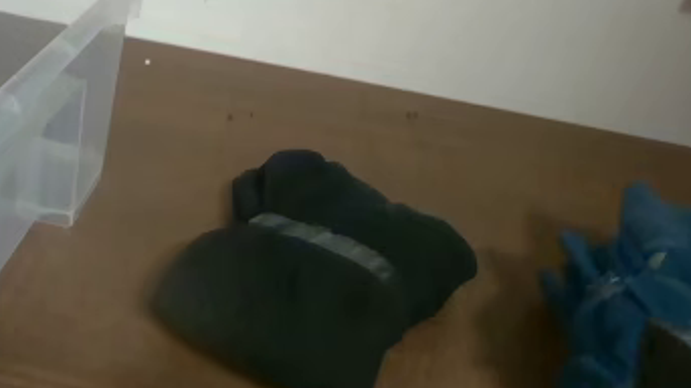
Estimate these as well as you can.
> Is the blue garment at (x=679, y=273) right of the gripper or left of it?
Right
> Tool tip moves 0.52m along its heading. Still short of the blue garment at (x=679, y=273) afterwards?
No
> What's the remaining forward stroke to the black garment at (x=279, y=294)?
0.170m
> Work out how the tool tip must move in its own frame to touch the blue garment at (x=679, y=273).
Right by 0.217m, down by 0.141m and forward by 0.211m
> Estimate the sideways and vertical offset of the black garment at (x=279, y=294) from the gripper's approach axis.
Right by 0.005m and down by 0.122m
